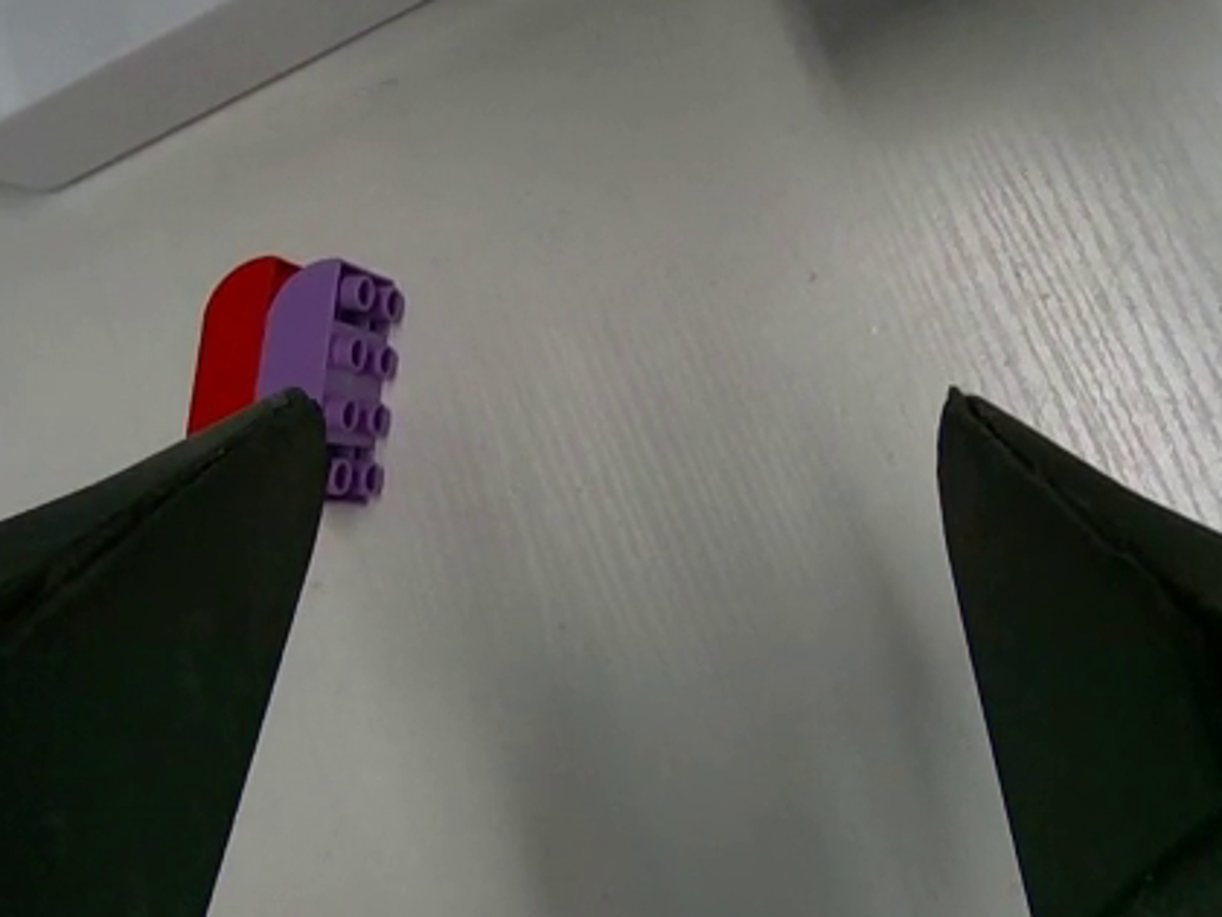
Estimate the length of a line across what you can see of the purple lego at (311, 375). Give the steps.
Actual span ≈ 3.4 cm
Edge pixels: (259, 369), (383, 385)
Span in pixels = √((383 - 259)² + (385 - 369)²) = 125 px
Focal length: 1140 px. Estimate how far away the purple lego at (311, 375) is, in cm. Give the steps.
Depth = focal length × actual span / span in pixels = 1140 × 3.4 / 125 = 31.0 cm
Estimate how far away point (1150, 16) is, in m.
0.288
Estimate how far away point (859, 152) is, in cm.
29.9
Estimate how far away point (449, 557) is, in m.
0.306
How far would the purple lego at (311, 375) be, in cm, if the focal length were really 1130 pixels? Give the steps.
Depth = focal length × actual span / span in pixels = 1130 × 3.4 / 125 = 30.7 cm
